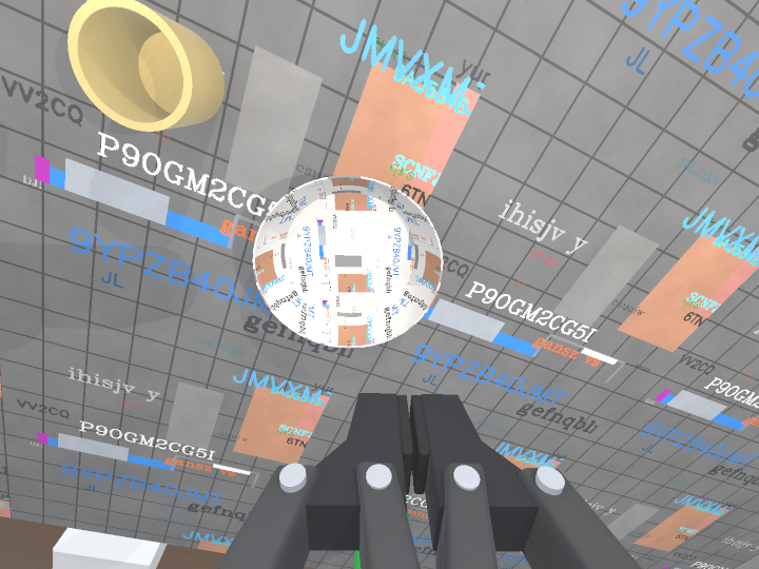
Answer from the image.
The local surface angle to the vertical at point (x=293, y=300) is 35 deg.
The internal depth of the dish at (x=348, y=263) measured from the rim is 1.1 in.
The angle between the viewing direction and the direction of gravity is 27 deg.
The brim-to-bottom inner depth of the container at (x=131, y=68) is 1.9 in.
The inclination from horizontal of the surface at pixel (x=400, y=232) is 0 deg.
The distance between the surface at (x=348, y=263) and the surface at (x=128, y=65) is 7.2 in.
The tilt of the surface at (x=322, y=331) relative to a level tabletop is 63 deg.
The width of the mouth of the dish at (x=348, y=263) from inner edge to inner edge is 5.3 in.
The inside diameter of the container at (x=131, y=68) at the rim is 2.0 in.
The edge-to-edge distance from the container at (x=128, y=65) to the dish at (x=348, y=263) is 2.6 in.
